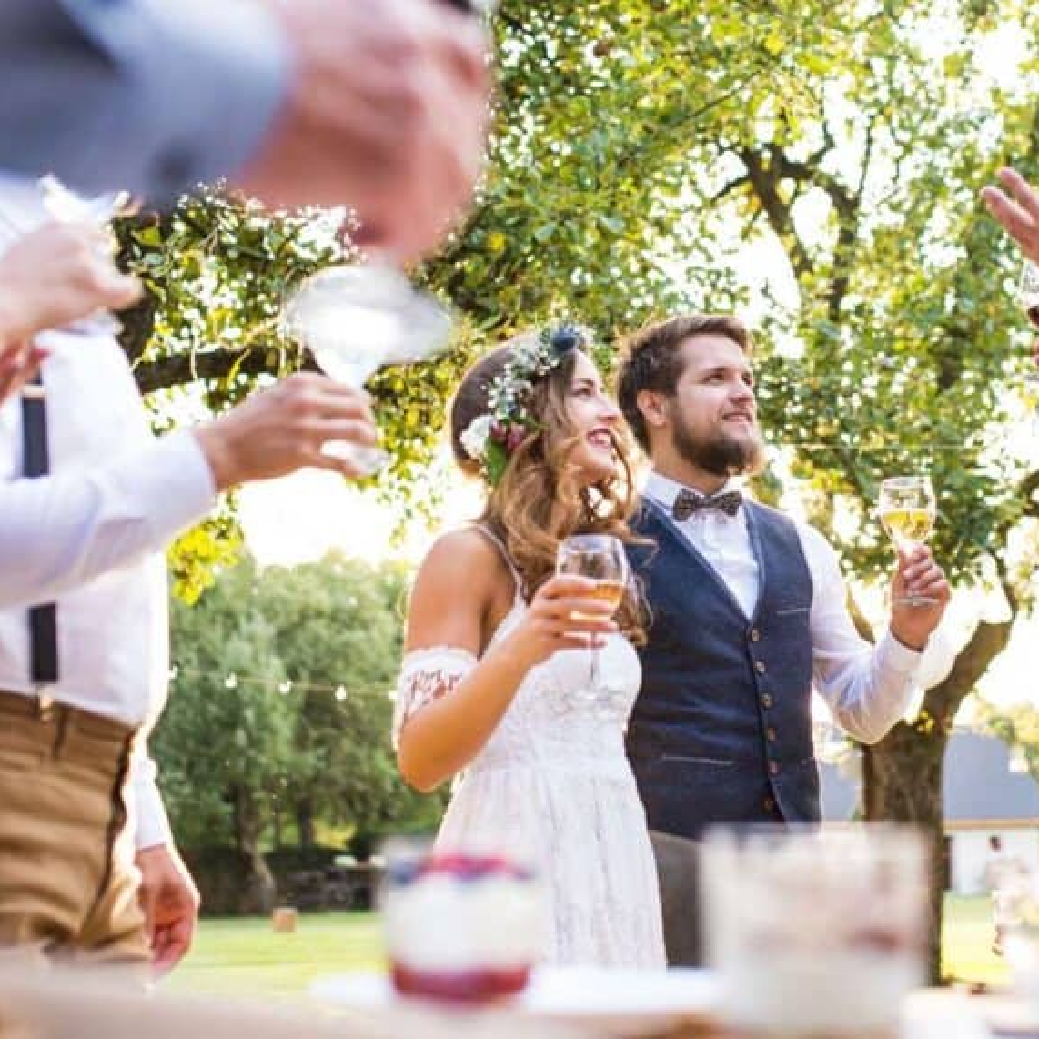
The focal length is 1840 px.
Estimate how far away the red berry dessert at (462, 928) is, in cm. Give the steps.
Edge pixels: (382, 928), (543, 928)
True size ≈ 13.1 cm
Size in the image = 543 - 382 = 161 px
Distance = focal length · true size / size in the image = 1840 · 13.1 / 161 = 149.7 cm
